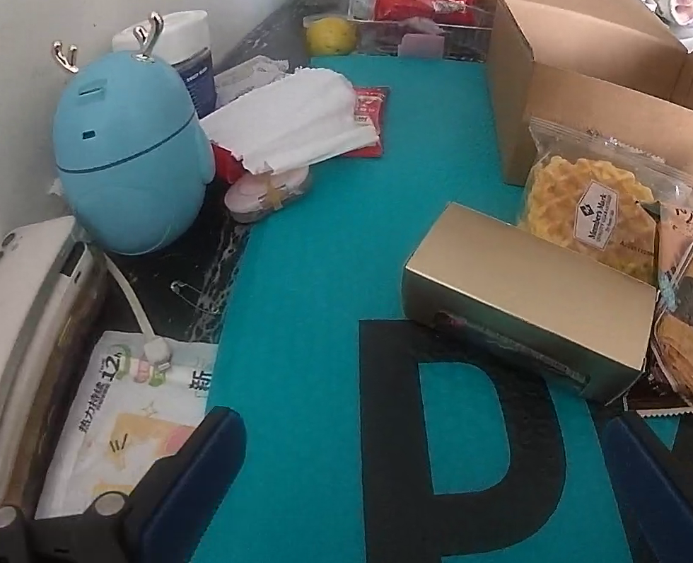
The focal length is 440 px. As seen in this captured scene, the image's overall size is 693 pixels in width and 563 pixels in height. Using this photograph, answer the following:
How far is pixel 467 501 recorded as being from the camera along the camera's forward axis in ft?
0.437

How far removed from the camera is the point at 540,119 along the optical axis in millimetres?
227

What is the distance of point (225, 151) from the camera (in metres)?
0.249

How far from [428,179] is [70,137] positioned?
0.698 feet

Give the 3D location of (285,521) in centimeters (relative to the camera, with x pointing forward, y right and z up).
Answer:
(13.1, -2.4, -8.1)

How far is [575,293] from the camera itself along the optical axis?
0.148m

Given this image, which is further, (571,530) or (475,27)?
(475,27)

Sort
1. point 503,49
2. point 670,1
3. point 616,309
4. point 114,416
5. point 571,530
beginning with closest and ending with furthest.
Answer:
point 571,530 < point 616,309 < point 114,416 < point 503,49 < point 670,1

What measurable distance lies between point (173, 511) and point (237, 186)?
211 millimetres

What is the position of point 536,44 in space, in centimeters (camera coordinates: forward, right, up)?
(37.8, 19.1, 25.5)

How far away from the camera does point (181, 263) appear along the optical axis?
231 mm

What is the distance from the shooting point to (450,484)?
139mm

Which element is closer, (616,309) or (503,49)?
(616,309)

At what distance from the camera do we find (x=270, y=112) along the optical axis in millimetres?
279

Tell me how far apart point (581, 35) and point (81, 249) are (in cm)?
48.0

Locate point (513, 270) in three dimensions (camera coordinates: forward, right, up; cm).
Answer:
(15.8, 6.3, 0.4)

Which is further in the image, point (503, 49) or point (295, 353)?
point (503, 49)

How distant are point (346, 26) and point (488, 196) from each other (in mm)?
306

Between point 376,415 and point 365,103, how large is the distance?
0.264 metres

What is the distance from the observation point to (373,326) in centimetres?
19.1

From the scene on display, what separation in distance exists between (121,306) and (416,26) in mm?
440

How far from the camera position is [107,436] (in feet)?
0.518

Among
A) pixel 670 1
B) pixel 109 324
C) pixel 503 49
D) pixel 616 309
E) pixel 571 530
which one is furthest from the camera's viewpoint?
pixel 670 1
